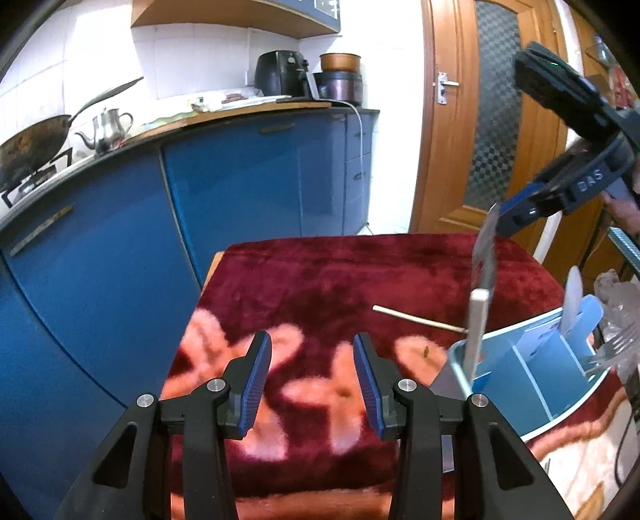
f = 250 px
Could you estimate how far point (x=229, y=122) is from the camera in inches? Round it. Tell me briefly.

Looks like 19 inches.

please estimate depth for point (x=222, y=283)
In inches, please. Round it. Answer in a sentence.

I'd say 12 inches.

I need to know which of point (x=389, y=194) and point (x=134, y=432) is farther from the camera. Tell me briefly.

point (x=389, y=194)

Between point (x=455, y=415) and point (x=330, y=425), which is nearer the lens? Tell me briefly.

Point (x=455, y=415), it seems.

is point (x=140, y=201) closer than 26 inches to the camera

yes

